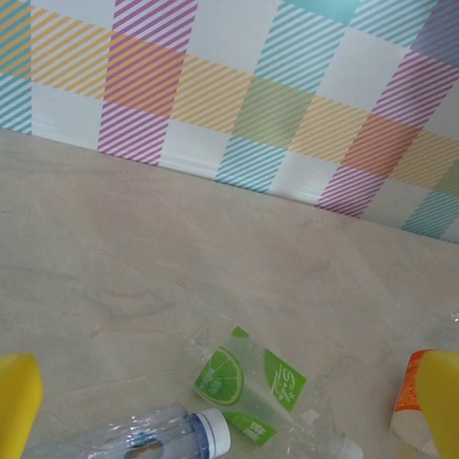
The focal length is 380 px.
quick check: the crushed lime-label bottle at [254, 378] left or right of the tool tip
That's right.

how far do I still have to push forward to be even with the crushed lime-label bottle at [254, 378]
Close to 5.6 in.

